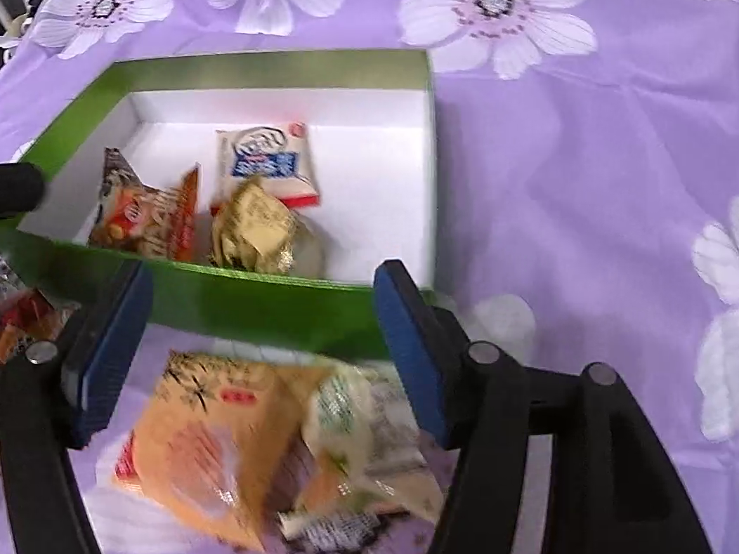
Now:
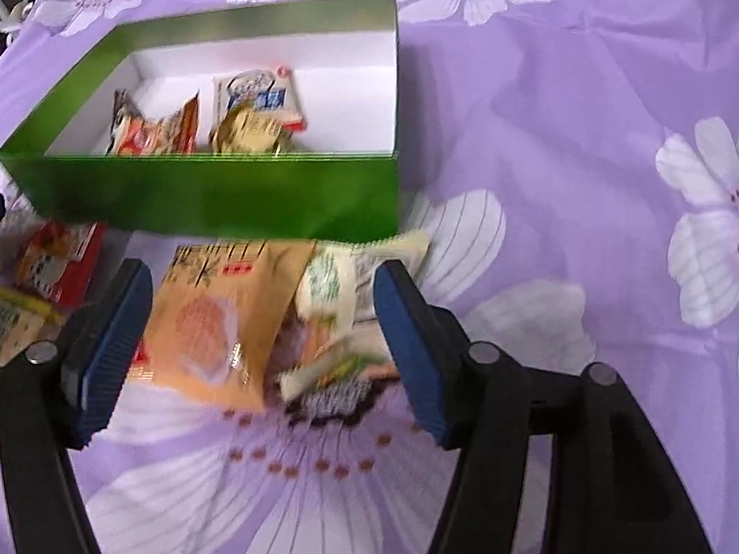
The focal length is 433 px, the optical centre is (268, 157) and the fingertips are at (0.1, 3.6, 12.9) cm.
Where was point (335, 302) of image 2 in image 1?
[347, 439]
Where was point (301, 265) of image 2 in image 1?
[309, 388]
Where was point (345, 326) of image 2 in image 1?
[357, 472]
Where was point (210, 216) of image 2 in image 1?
[207, 313]
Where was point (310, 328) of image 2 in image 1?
[318, 467]
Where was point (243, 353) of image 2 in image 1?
[241, 493]
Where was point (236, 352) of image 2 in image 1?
[234, 492]
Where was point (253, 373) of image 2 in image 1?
[252, 510]
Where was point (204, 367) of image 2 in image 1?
[198, 499]
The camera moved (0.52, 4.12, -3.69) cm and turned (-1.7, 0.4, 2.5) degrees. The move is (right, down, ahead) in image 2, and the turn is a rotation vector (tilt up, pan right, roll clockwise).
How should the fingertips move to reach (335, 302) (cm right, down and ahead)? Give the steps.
Same point in image 1: (347, 439)
Lens distortion: too large to triangulate
Depth ≈ 18.5 cm
Right of the camera ≈ 3.0 cm
Down from the camera ≈ 6.5 cm
From the fingertips = (right, down, depth) − fingertips = (3.0, 6.5, 18.5) − (0.1, 3.6, 12.9) = (2.9, 2.9, 5.6) cm
Between the fingers? no
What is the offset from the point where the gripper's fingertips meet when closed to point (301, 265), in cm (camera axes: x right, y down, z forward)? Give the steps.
Same point in image 1: (309, 388)
Lens distortion: too large to triangulate
Depth ≈ 20.7 cm
Right of the camera = (x − centre x) × depth ÷ focal length = (301 − 268) × 20.7 ÷ 433 = 1.6 cm
Down from the camera = (y − centre y) × depth ÷ focal length = (265 − 157) × 20.7 ÷ 433 = 5.2 cm
From the fingertips = (right, down, depth) − fingertips = (1.6, 5.2, 20.7) − (0.1, 3.6, 12.9) = (1.5, 1.6, 7.8) cm
Between the fingers? no
